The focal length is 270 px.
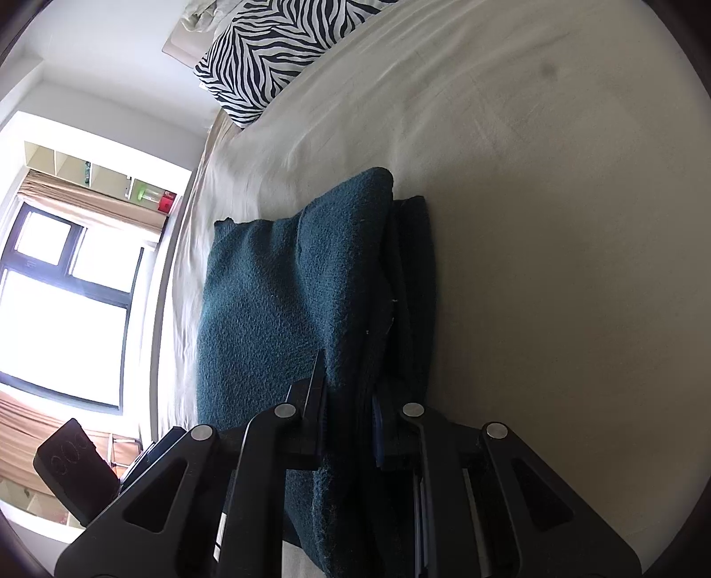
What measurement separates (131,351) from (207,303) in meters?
2.202

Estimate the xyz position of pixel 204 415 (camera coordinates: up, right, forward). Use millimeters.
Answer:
(-111, -122, 192)

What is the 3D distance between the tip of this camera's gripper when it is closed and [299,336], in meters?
0.037

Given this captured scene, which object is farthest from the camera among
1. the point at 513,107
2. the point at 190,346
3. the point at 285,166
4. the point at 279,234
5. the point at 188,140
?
the point at 188,140

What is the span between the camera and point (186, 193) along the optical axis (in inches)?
59.77

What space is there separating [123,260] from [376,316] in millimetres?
2627

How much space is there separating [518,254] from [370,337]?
80 mm

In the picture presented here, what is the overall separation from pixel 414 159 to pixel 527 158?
7.8 cm

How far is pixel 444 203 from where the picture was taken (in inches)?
5.77

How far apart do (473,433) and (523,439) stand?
4.7 centimetres

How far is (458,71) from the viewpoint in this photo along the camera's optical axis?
0.511 feet

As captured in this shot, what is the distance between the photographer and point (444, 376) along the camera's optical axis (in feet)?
0.404

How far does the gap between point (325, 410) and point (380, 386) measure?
2.2 centimetres

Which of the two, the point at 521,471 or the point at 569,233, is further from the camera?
the point at 569,233

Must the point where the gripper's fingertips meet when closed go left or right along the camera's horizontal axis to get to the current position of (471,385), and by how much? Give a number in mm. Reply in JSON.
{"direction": "right", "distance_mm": 57}

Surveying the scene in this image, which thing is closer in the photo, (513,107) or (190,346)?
(513,107)

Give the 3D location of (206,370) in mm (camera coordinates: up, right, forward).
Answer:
(-72, -118, 202)

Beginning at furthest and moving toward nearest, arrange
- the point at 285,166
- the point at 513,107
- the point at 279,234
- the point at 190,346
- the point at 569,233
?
the point at 190,346 → the point at 285,166 → the point at 279,234 → the point at 513,107 → the point at 569,233

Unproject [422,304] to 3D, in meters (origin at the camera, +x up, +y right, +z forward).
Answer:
(-0.010, 0.038, 0.135)

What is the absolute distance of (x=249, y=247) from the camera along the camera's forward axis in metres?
0.218

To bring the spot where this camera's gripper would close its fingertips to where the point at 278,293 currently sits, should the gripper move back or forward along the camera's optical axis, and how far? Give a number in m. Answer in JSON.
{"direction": "forward", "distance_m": 0.043}

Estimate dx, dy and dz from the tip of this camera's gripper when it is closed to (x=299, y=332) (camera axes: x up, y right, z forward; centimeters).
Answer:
(0.9, -2.8, 2.4)

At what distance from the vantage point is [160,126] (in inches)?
56.61

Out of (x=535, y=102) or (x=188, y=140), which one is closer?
(x=535, y=102)

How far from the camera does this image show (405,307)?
0.124 meters

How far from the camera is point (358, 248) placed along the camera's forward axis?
0.126 metres

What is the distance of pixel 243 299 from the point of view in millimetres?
193
